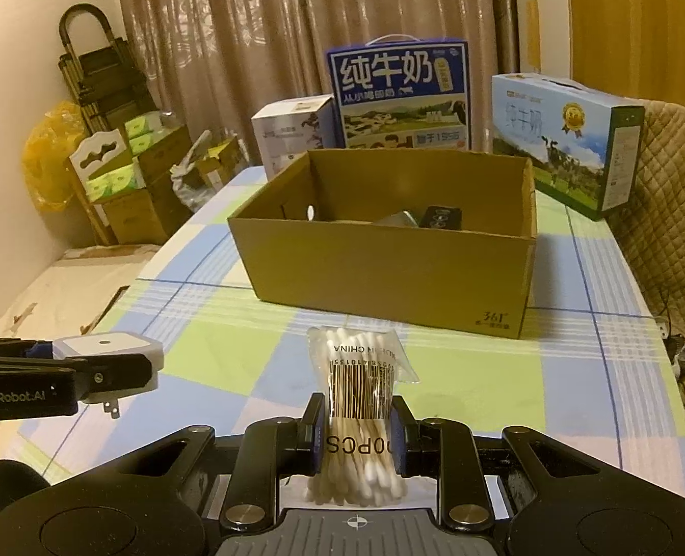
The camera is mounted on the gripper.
Q1. If I'm looking through this camera, how far away is pixel (99,422)?
A1. ~365 mm

Q2. From this vantage point, how far off is pixel (543,401)?
A2. ~308 mm

Q3. What's the distance to the open cardboard box at (388,272) from the camera position?
A3. ~384 mm

Q4. If you stretched a string from the open cardboard box at (388,272) straight to pixel (347,481), how long would it be?
A4. ~290 mm

